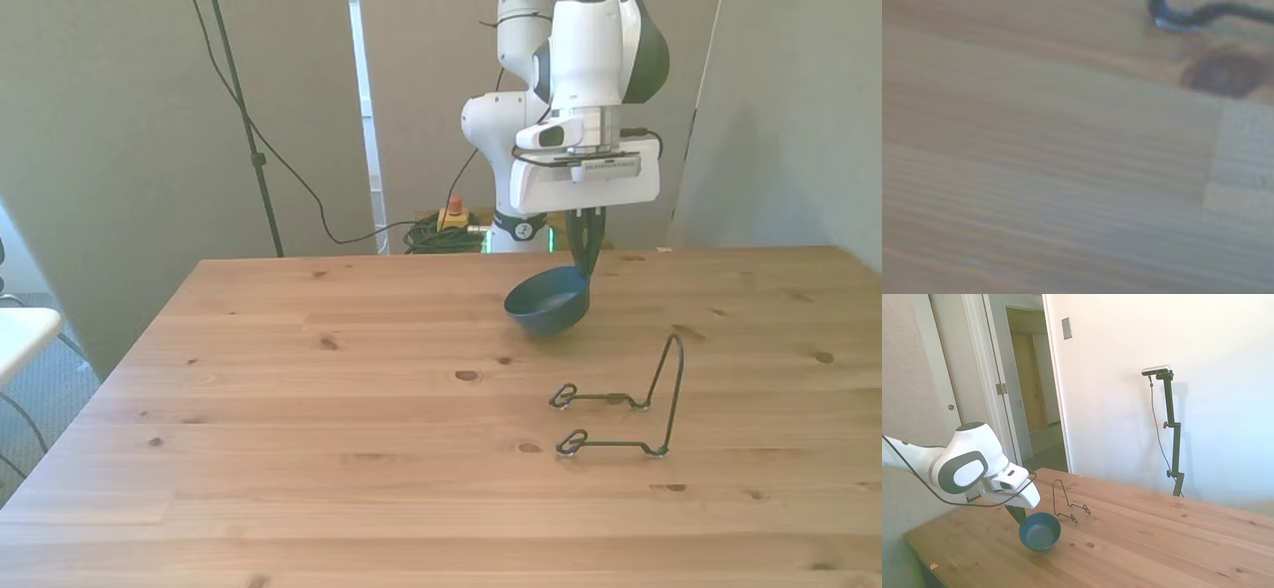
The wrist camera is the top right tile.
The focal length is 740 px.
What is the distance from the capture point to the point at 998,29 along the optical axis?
0.287m

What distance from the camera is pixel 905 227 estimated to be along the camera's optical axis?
258mm

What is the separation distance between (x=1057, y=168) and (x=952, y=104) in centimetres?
4.6

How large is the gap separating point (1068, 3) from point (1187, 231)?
0.101 m

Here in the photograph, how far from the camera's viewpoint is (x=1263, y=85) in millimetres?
277

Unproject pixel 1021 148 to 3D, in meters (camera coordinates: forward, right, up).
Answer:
(0.269, -0.020, 0.000)

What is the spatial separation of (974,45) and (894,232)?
7.7cm

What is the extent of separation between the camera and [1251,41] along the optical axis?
284mm

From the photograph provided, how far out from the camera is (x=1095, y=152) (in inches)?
10.53

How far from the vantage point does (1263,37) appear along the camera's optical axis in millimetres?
284

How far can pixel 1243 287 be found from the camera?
0.807 ft

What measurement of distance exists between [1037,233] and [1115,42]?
0.080 m

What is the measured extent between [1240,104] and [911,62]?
12.2cm

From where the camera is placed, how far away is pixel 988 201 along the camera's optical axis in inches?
10.29

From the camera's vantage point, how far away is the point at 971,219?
25.9 cm

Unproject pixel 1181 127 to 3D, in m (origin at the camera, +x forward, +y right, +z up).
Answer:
(0.271, 0.038, 0.007)

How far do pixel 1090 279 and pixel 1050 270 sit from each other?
0.014 meters

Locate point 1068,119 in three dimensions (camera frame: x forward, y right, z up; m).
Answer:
(0.273, -0.003, 0.010)
